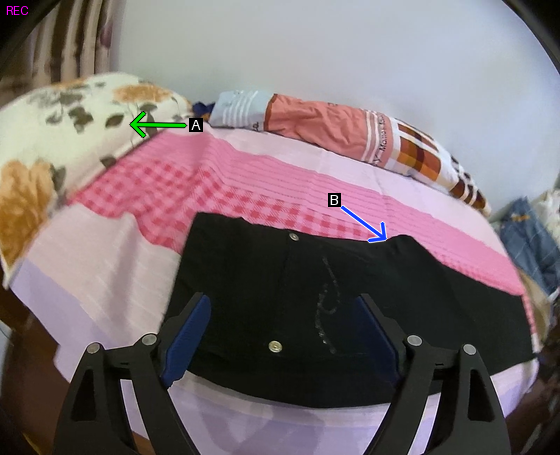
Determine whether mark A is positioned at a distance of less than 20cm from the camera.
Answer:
Nope.
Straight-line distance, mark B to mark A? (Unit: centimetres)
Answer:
52.4cm.
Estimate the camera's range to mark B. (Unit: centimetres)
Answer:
31.5cm.
